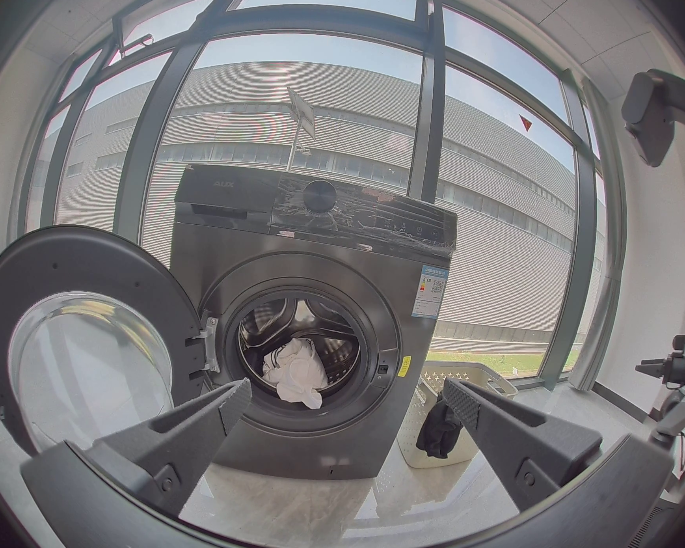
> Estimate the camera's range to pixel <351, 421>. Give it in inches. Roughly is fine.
Estimated at 18 in.
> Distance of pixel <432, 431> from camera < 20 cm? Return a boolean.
False
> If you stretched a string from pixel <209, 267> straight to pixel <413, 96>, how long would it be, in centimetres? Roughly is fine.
I get 123 cm.
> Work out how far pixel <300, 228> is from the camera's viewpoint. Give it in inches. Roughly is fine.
Depth: 14 in.
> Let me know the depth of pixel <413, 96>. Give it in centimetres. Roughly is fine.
Maybe 85 cm.
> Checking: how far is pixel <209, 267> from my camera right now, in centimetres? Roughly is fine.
Roughly 36 cm.
